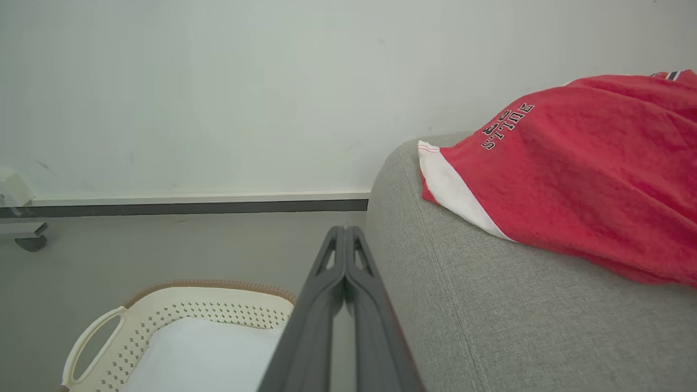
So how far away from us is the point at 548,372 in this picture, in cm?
Close to 15.2 cm.
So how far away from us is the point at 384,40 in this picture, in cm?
About 56.4 cm from the camera.
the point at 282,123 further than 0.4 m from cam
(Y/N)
Y.
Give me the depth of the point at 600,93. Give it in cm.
I'd say 22.4 cm.
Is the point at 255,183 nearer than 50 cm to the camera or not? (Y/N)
N.
